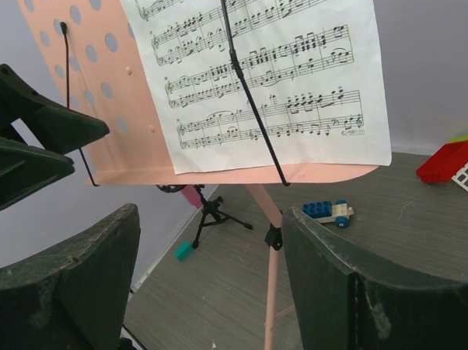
If I flick the pink perforated music rack @ [75, 1] sideways toward whichever left-or-right border of the image is closest, does it go right or left? -> left
If this photo were rotated 180 degrees, would the pink perforated music rack @ [75, 1] end up left of centre? -> no
